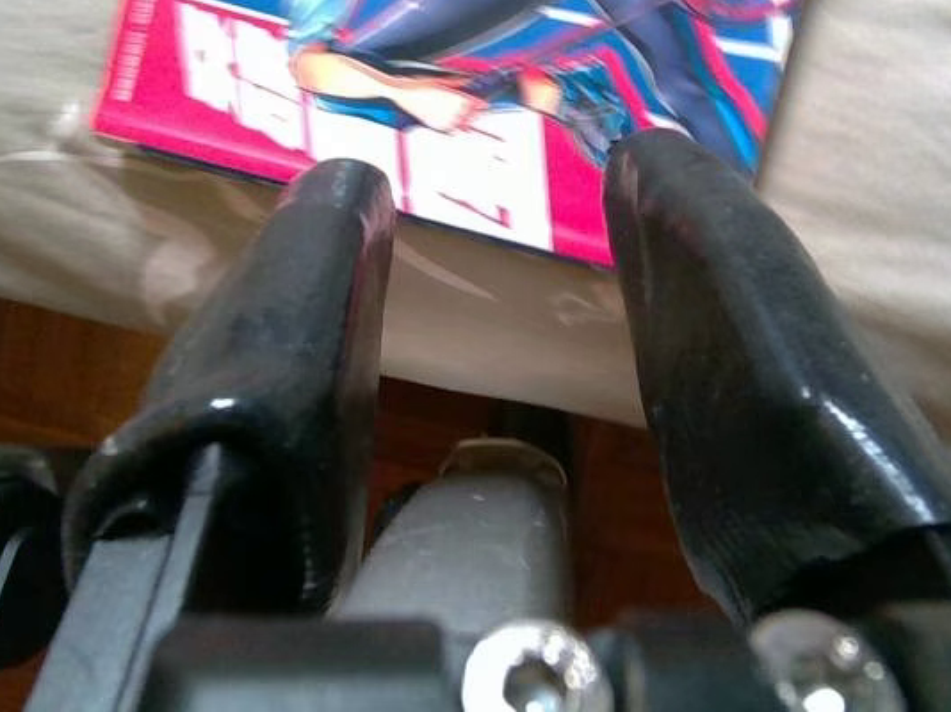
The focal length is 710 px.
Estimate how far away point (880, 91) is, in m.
0.22
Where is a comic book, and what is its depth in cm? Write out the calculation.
Position in the image: (462, 25)
Opposite edges: (109, 60), (784, 60)
Span in the image = 784 - 109 = 675 px
Actual span ≈ 21.7 cm
Distance = focal length · actual span / span in the image = 710 · 21.7 / 675 = 22.8 cm
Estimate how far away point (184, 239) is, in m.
0.25
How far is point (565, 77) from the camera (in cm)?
22.0
